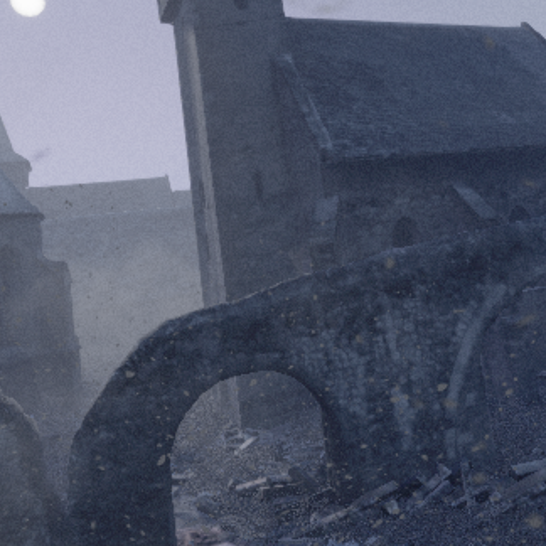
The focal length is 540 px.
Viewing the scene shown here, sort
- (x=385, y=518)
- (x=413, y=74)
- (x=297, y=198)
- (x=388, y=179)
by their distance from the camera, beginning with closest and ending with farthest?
(x=385, y=518), (x=388, y=179), (x=297, y=198), (x=413, y=74)

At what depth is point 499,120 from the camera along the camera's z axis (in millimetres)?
17071

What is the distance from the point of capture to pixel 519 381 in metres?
14.6

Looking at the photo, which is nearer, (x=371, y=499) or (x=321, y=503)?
(x=371, y=499)

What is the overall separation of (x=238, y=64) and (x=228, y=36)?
0.97m

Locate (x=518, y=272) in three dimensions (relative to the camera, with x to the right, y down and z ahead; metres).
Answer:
(5.27, -0.06, 11.27)

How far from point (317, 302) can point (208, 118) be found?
8.20m

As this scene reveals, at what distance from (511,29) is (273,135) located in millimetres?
13527

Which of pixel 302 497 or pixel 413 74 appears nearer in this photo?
pixel 302 497

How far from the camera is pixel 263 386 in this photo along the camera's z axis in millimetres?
16357

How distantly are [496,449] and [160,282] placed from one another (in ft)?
91.2

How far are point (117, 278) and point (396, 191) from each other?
2494 centimetres

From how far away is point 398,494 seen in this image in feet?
34.5

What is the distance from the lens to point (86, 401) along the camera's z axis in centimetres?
2211

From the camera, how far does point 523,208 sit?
1668cm

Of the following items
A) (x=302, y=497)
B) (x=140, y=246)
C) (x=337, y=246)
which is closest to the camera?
(x=302, y=497)

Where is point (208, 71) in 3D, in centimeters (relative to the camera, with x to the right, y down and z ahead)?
(-197, -620, 1591)

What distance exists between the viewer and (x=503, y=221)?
1636 centimetres

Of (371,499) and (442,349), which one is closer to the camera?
(371,499)

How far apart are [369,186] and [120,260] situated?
2577 cm

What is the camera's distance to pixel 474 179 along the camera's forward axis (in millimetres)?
16036

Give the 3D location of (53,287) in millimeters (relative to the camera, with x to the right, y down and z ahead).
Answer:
(-8096, 305, 21438)

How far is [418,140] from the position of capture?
15459 mm
